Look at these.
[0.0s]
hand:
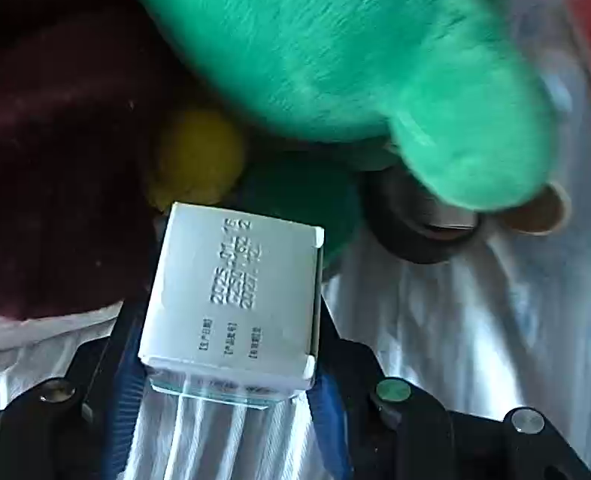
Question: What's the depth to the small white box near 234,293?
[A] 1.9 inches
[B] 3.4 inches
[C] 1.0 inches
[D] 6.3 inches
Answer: [B] 3.4 inches

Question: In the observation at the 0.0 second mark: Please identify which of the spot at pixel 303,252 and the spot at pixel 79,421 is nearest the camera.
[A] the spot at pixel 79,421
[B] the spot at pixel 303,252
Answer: [A] the spot at pixel 79,421

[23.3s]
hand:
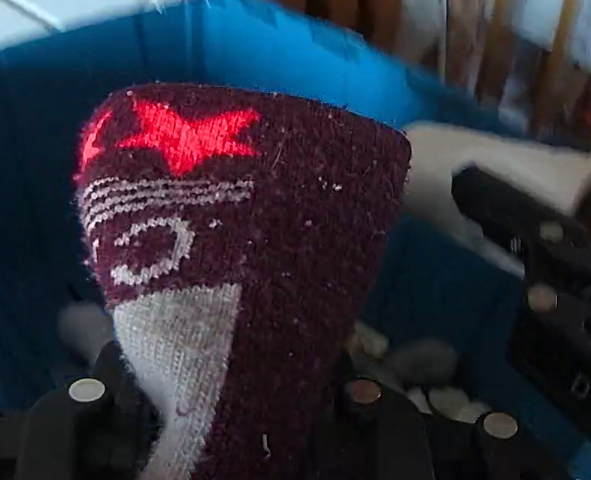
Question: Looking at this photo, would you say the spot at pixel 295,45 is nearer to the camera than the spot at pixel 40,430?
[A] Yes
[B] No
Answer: [B] No

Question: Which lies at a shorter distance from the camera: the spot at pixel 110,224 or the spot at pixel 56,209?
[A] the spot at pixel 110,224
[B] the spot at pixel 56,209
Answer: [A] the spot at pixel 110,224

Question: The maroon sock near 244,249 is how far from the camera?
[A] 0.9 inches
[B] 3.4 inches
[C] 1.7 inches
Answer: [B] 3.4 inches

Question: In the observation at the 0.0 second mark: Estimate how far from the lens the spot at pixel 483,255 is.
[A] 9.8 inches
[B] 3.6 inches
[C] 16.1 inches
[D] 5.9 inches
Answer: [D] 5.9 inches

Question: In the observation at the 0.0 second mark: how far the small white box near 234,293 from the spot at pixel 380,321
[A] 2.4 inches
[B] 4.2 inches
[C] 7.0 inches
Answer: [A] 2.4 inches

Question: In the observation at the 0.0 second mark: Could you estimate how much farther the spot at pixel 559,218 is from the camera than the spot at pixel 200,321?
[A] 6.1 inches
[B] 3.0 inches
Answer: [B] 3.0 inches

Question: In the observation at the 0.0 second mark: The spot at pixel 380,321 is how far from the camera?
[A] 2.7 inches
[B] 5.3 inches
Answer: [B] 5.3 inches

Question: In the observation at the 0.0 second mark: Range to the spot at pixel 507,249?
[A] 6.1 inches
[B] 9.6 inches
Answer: [A] 6.1 inches

